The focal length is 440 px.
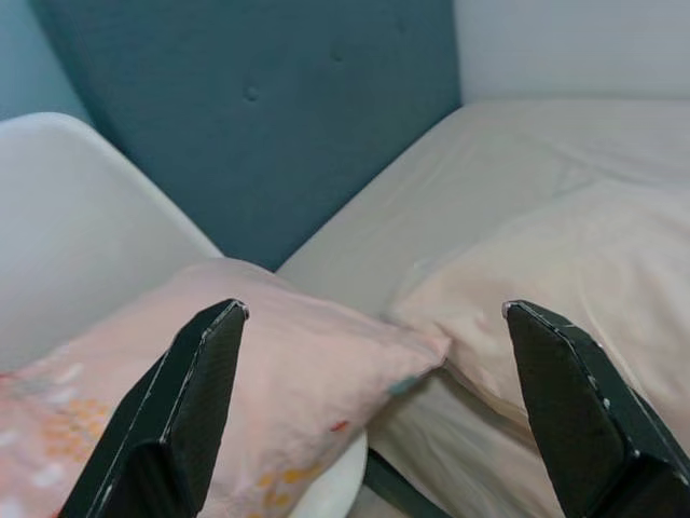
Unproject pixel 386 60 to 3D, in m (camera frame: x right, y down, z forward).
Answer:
(0.078, -0.408, 0.906)

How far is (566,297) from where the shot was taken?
0.363 m

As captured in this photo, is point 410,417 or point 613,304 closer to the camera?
point 613,304

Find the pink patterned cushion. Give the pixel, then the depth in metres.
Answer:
(291, 372), 0.390 metres

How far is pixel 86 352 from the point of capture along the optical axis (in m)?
0.419

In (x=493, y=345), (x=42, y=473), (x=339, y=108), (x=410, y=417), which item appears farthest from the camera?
(x=339, y=108)

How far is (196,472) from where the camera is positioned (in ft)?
0.255

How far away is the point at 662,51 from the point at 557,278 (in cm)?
75.9

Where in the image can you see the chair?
(74, 236)

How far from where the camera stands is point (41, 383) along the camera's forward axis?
391mm

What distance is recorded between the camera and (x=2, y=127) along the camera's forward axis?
508mm

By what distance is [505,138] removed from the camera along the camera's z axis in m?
0.935

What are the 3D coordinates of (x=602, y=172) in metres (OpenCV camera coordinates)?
(0.451, -0.154, 0.780)

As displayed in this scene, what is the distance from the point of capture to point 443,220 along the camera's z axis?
0.787 m

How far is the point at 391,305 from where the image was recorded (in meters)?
0.517

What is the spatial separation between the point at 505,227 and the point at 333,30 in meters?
0.530

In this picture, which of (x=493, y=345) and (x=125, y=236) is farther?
(x=125, y=236)

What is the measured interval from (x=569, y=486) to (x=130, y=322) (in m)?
0.459

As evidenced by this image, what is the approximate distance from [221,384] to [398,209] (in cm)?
76.8
